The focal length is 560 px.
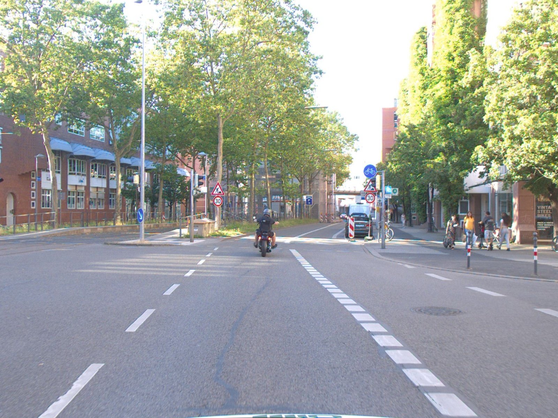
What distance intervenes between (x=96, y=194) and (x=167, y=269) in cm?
6287

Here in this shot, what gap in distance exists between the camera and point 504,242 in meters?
26.1

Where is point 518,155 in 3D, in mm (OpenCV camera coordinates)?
(9168, -1947, 21774)

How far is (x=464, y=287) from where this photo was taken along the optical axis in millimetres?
11615

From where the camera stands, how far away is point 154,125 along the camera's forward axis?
52.8 meters

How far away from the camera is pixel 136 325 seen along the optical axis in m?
7.16

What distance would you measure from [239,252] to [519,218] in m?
15.8

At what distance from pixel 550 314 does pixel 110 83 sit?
106 feet

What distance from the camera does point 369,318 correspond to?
306 inches

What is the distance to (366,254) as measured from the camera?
69.0 feet

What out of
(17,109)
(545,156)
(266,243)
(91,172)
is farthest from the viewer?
(91,172)

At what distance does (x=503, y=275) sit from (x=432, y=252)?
773 cm

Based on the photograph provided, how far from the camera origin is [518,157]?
71.9 ft

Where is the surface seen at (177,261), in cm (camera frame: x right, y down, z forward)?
(-297, 147, 1641)

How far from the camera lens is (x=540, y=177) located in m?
25.0

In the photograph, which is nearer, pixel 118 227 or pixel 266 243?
pixel 266 243

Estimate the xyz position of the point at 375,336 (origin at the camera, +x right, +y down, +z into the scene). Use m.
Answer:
(1.14, 1.44, 6.69)

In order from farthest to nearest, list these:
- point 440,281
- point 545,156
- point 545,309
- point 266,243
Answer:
point 545,156 > point 266,243 > point 440,281 > point 545,309

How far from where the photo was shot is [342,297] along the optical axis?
9618 millimetres

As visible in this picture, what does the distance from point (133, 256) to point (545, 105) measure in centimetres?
2125

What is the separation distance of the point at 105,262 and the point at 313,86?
1401 inches

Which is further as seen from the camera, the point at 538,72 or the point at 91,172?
the point at 91,172
